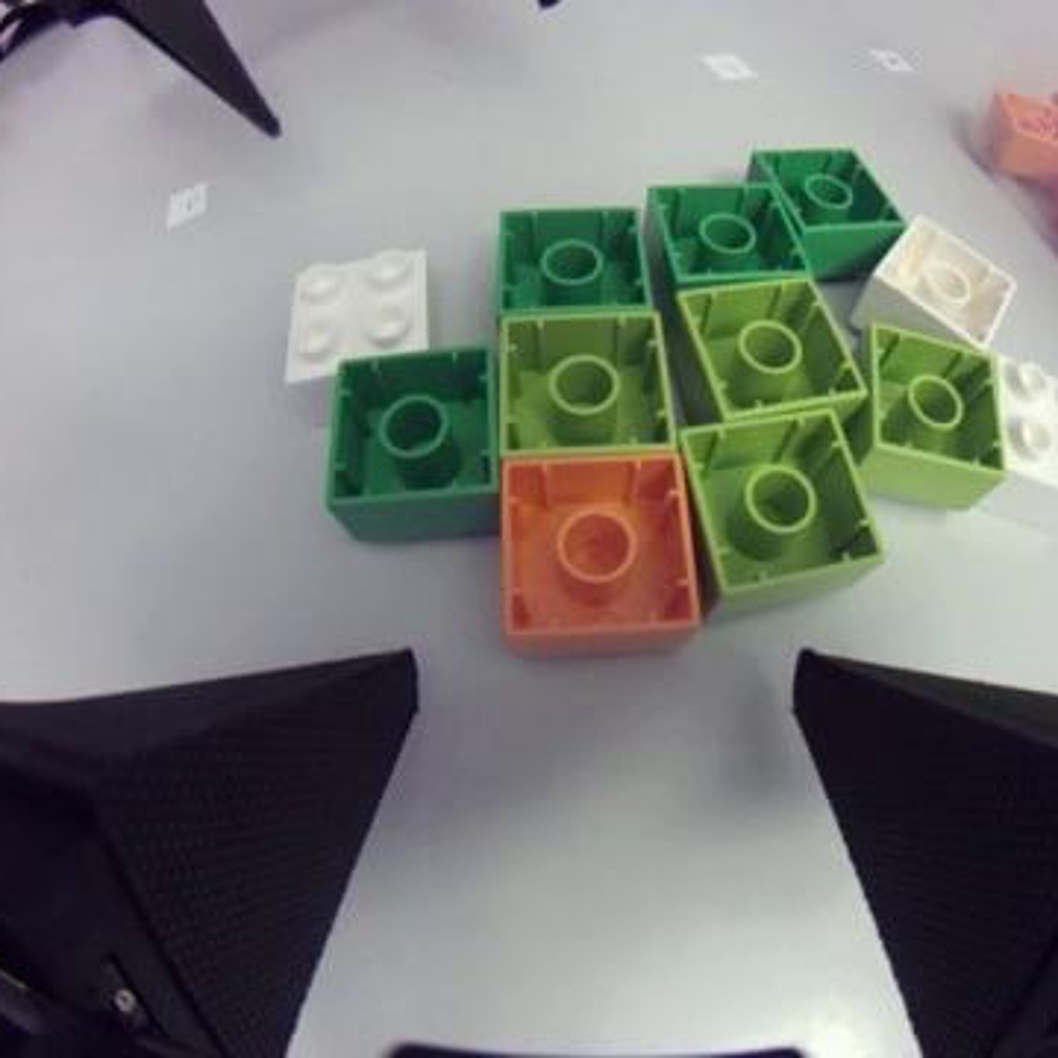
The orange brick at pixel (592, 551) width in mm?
32 millimetres
